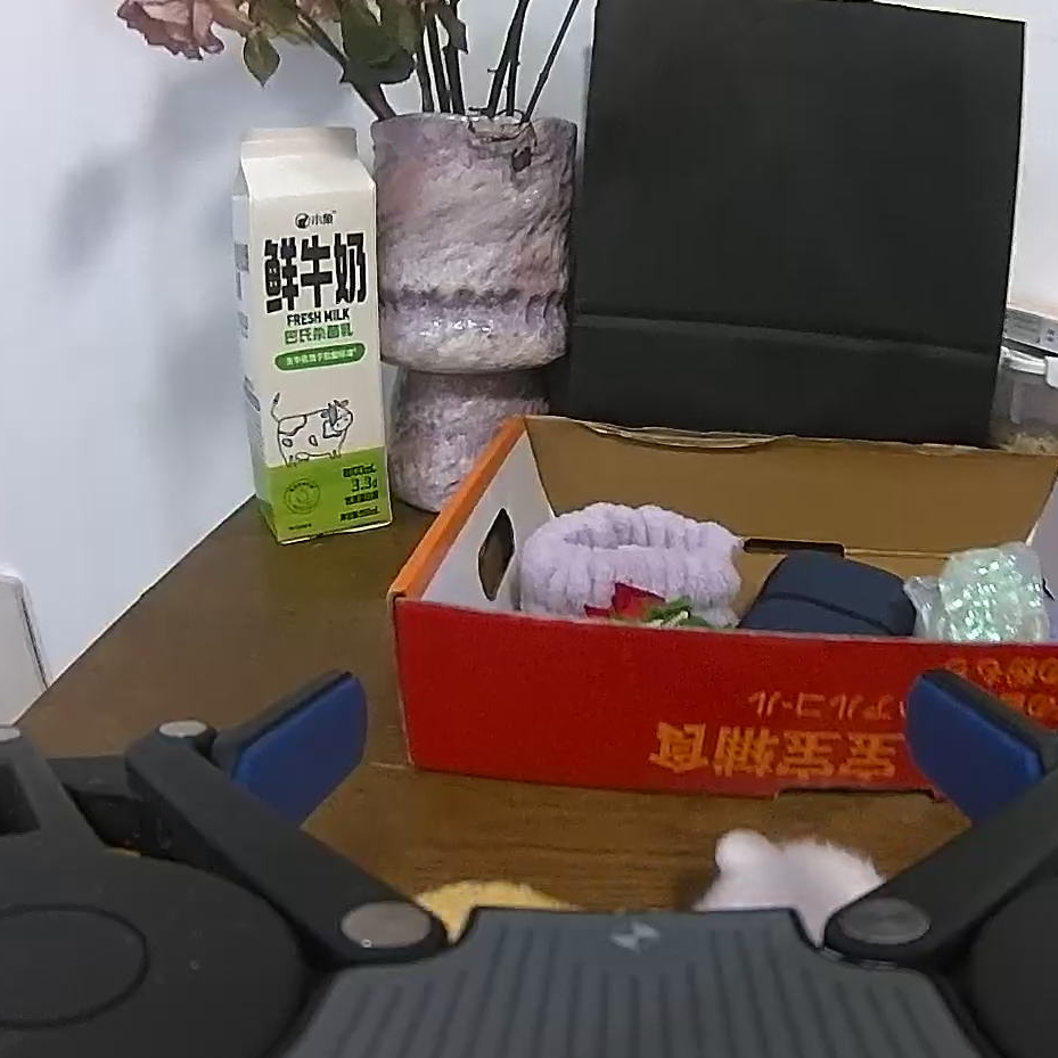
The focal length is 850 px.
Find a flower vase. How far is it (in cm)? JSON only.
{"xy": [474, 199], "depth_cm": 44.3}
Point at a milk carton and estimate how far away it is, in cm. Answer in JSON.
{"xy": [303, 183], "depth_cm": 41.5}
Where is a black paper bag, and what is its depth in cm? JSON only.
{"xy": [797, 210], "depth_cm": 45.8}
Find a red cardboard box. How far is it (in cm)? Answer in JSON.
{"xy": [506, 692], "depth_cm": 27.0}
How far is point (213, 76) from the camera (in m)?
0.54
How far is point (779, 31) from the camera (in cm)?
43.1
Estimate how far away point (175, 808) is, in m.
0.07
